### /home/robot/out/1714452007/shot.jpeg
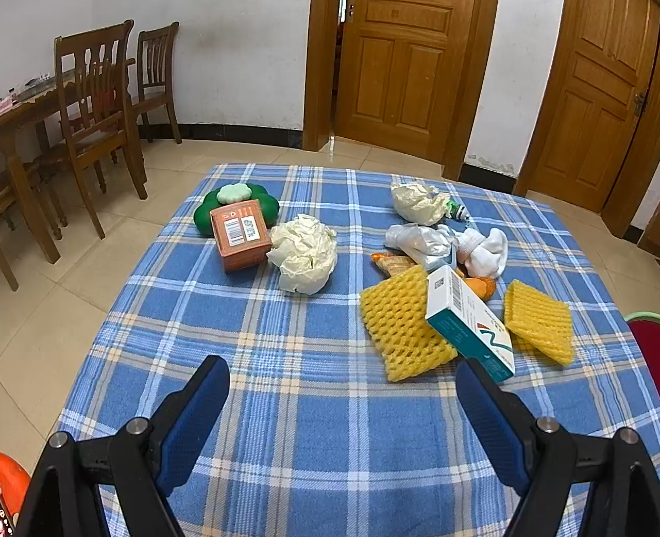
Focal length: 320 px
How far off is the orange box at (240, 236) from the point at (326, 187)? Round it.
20cm
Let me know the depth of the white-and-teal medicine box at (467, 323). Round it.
19cm
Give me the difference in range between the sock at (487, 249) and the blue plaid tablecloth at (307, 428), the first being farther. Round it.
10cm
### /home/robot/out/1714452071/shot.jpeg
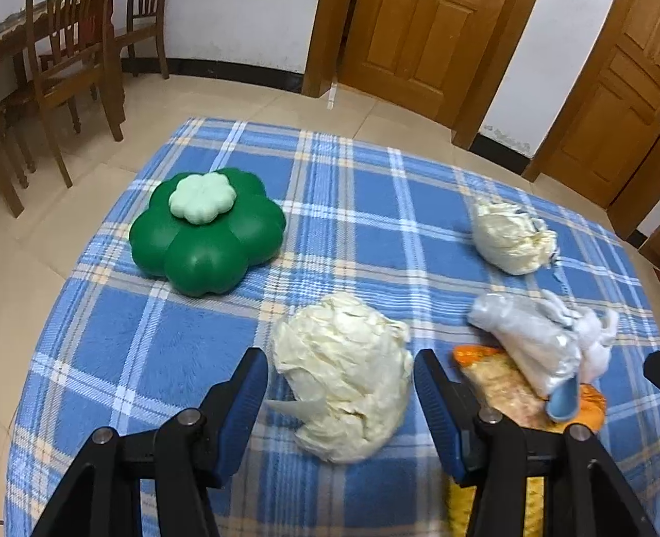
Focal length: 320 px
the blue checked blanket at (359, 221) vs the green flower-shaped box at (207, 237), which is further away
the blue checked blanket
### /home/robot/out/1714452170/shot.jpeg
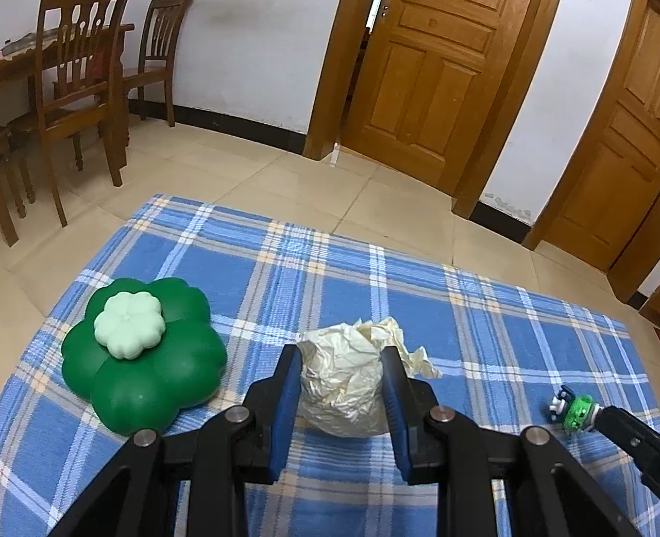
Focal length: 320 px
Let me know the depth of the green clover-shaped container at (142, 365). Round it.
12cm
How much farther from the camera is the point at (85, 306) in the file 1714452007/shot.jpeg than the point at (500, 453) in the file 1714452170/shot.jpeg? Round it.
86cm
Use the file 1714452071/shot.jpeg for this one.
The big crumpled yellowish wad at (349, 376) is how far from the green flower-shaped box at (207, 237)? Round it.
10cm
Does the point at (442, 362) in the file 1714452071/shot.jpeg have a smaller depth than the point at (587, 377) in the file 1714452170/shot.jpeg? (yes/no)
yes
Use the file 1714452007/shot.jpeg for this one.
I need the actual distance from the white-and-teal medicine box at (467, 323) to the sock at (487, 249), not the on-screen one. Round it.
13cm
